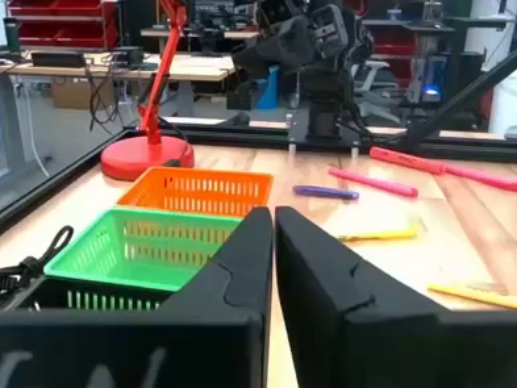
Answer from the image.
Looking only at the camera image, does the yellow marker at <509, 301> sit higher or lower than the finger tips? Lower
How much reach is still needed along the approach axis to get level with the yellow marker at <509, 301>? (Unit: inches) ~8.2 in
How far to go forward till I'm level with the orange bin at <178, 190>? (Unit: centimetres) ~38.1 cm
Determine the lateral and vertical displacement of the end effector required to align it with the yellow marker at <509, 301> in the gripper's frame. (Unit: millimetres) 229 mm to the right and 192 mm down
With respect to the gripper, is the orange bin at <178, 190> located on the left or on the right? Left
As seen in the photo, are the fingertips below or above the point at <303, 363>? Above
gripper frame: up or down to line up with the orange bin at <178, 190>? Down
